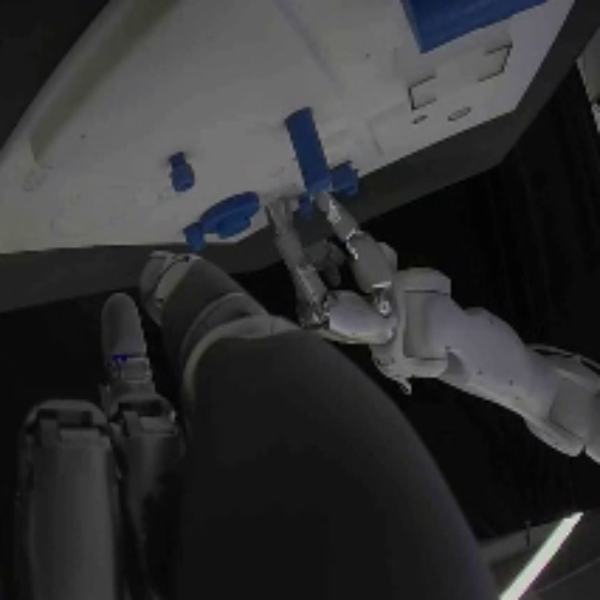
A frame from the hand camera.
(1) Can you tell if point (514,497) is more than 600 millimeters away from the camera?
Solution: yep
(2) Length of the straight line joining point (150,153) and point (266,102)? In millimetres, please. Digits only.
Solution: 62
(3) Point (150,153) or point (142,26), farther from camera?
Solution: point (150,153)
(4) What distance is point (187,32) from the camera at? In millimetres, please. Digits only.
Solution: 117
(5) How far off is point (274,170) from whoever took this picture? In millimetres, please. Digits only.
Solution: 326
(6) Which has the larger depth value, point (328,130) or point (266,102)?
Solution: point (328,130)
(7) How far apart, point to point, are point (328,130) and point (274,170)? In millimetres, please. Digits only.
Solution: 61
